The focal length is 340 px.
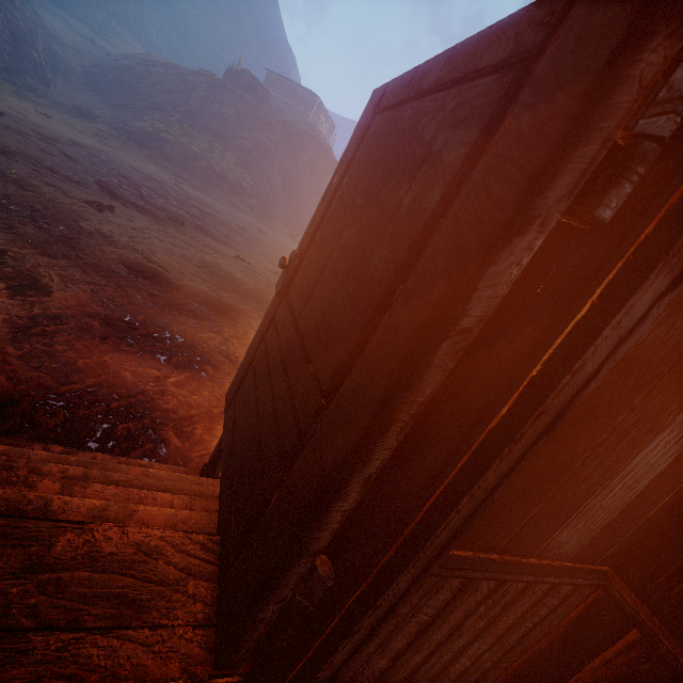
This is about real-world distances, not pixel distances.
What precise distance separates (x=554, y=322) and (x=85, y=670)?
5.14ft

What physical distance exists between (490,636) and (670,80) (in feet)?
5.51

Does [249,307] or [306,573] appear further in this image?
[249,307]

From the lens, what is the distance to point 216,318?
19.6 feet

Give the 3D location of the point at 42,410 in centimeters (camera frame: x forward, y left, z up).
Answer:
(278, 243, -56)

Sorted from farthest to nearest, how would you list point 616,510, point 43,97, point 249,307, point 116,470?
point 43,97, point 249,307, point 116,470, point 616,510

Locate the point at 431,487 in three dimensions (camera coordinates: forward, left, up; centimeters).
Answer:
(77, -20, -33)

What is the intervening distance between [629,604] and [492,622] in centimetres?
52

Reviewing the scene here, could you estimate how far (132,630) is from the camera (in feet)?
3.69

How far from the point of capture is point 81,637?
3.45 feet

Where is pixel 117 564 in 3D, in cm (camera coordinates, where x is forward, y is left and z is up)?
(126, 83, -82)

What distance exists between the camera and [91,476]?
202 centimetres

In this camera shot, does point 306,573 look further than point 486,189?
Yes

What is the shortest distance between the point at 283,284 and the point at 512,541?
5.50 ft

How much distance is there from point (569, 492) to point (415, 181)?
3.47ft

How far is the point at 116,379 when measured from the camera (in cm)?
350

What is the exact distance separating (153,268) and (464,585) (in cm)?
704

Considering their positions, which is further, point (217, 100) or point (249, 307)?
point (217, 100)

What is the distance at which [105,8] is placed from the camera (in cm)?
4200

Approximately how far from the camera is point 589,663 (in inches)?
50.4

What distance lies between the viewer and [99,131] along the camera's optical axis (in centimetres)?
1930

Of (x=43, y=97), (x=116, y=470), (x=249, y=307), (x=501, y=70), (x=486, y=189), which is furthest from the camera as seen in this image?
(x=43, y=97)

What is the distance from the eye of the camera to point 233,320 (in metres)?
6.25
